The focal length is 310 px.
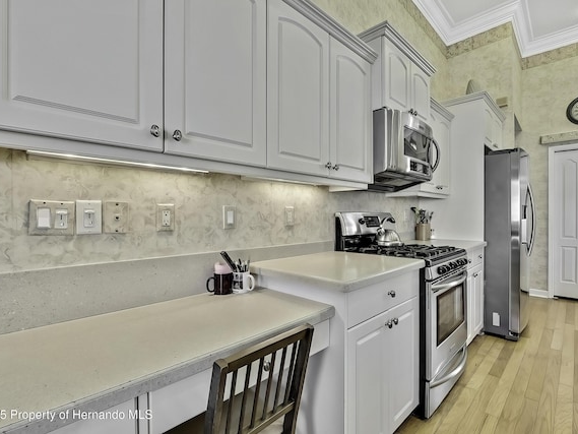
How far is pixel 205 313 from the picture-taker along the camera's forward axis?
1.14m

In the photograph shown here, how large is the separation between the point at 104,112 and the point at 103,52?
17cm

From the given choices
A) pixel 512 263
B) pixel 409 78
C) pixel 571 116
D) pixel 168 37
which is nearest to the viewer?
pixel 168 37

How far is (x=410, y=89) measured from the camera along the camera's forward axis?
2224 mm

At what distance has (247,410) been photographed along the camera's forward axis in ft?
3.38

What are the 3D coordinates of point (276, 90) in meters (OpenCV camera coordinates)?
(-0.05, -0.56, 1.37)

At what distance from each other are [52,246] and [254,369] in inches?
31.1

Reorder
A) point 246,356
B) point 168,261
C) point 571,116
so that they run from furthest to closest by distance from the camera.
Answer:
point 571,116 → point 168,261 → point 246,356

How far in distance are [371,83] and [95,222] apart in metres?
1.74

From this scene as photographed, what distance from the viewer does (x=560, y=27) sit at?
393 cm

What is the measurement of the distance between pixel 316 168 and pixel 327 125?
258 millimetres

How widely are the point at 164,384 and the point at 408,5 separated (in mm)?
3902

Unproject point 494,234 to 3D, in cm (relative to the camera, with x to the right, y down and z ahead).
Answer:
(203, 17, 299)

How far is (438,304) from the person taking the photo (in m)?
1.82

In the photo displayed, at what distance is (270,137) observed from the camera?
52.8 inches

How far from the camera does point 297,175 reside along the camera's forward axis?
58.4 inches

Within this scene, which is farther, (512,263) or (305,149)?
(512,263)

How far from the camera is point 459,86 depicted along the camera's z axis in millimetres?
4059

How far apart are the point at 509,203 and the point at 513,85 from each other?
6.04 feet

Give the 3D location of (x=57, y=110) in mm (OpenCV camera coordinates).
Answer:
(-603, -278, 808)

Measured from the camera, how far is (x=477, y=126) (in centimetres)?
308

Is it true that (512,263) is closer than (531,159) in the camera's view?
Yes
